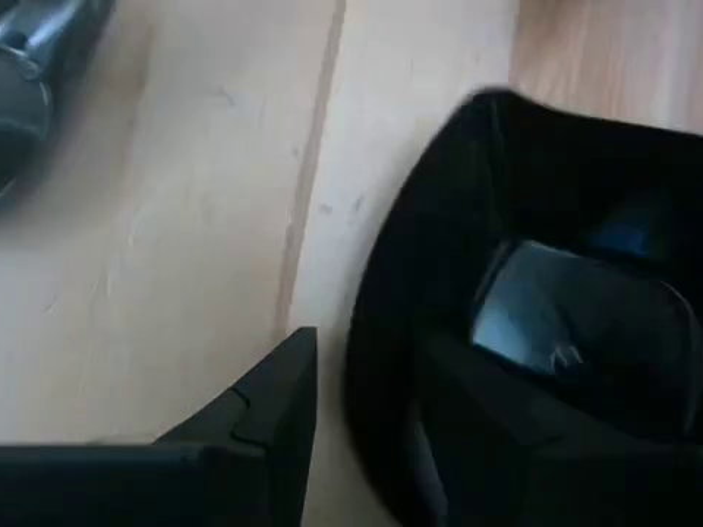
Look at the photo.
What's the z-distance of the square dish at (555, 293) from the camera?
approximately 11.0cm

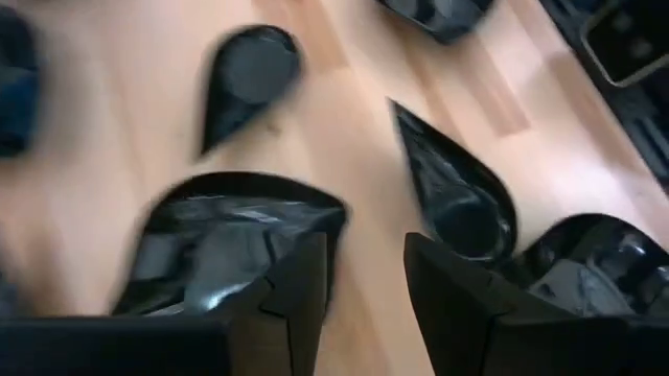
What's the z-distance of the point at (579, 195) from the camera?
approximately 18.5cm

